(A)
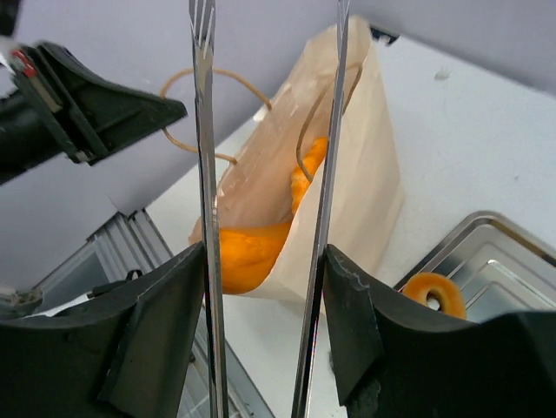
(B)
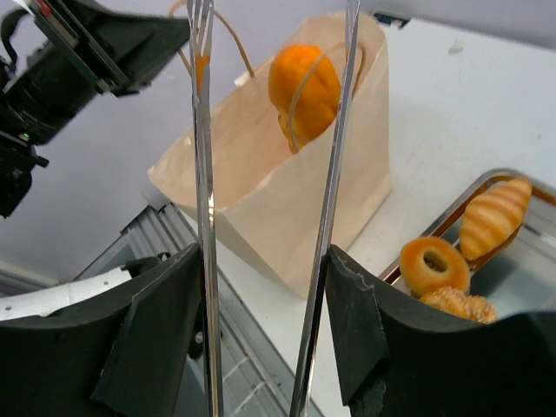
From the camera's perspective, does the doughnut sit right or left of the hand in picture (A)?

right

